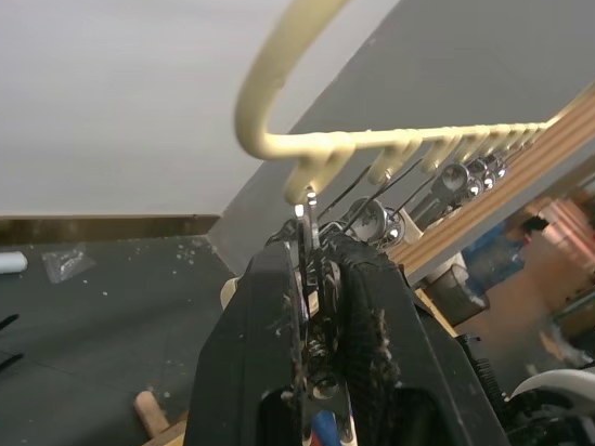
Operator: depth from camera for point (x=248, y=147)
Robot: The camera is 85 millimetres from point (x=248, y=147).
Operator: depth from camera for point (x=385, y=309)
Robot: The camera is 69 millimetres from point (x=385, y=309).
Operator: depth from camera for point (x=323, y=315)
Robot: The camera is 87 millimetres from point (x=323, y=315).
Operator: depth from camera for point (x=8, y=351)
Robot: The camera is 835 millimetres from point (x=8, y=351).
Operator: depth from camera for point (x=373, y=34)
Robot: The camera is 1029 millimetres from point (x=373, y=34).
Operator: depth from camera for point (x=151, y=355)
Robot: The camera is 1013 millimetres from point (x=151, y=355).
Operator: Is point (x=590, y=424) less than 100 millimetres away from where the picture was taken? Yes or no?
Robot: no
